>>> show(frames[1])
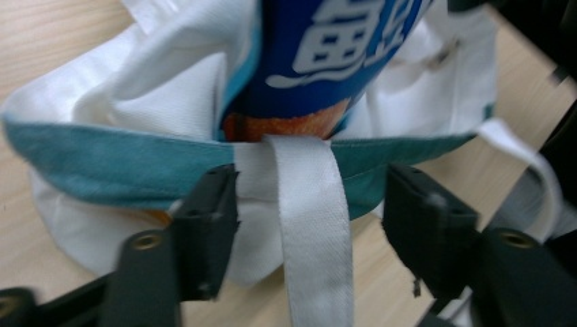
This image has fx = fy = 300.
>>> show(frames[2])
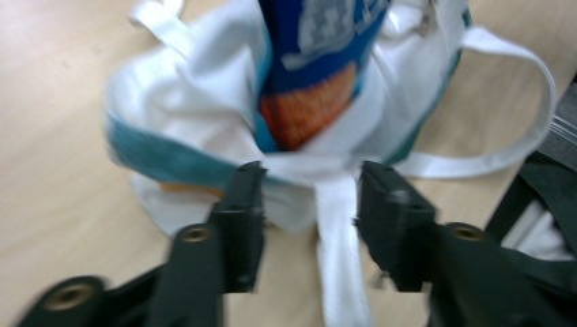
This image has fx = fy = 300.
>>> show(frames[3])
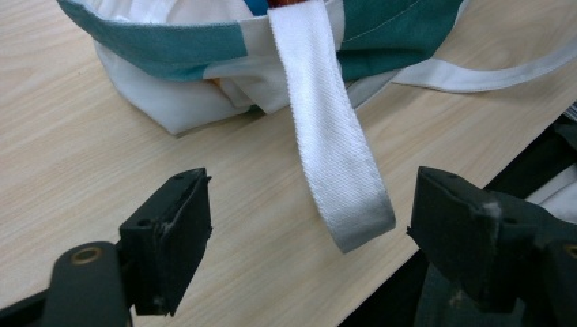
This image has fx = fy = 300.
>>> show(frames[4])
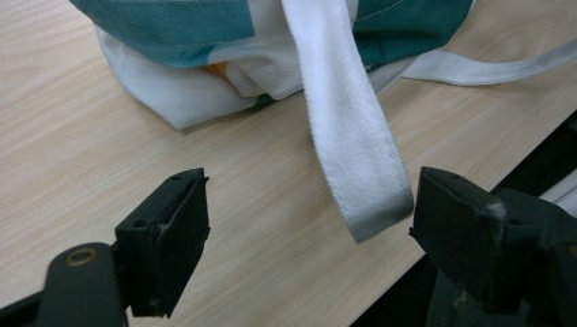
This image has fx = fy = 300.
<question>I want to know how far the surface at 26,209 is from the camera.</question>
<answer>15.8 centimeters</answer>
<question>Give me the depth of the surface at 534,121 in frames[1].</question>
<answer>40.1 centimeters</answer>
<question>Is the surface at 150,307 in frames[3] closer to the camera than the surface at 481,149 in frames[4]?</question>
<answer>yes</answer>
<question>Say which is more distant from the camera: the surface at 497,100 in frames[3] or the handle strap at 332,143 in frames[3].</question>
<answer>the surface at 497,100 in frames[3]</answer>
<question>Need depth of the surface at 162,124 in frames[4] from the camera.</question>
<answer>18.5 centimeters</answer>
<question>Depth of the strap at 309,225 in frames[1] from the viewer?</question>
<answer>9.1 centimeters</answer>
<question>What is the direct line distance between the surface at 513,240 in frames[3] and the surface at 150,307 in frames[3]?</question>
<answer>8.3 centimeters</answer>
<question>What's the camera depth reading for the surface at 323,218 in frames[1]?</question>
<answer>9.2 centimeters</answer>
